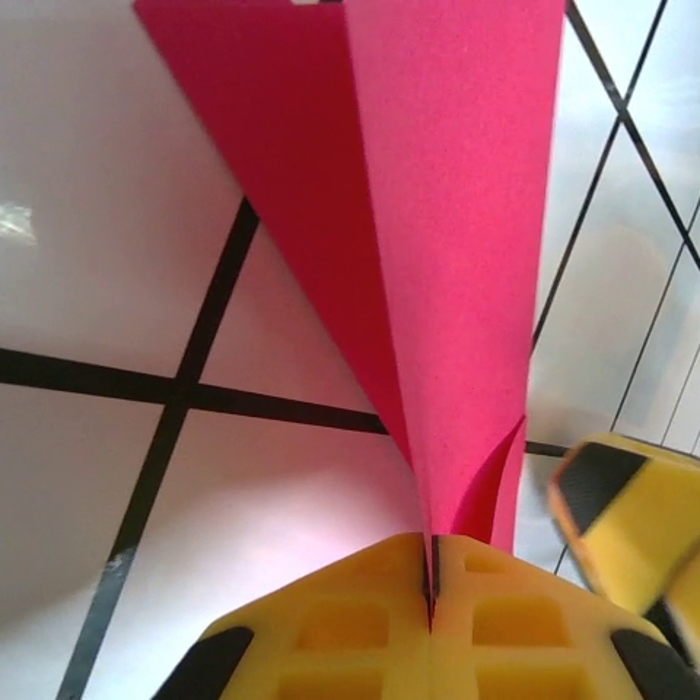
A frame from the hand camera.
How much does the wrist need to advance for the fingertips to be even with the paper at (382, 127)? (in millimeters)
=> 27 millimeters.
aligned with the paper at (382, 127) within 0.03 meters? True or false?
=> False.
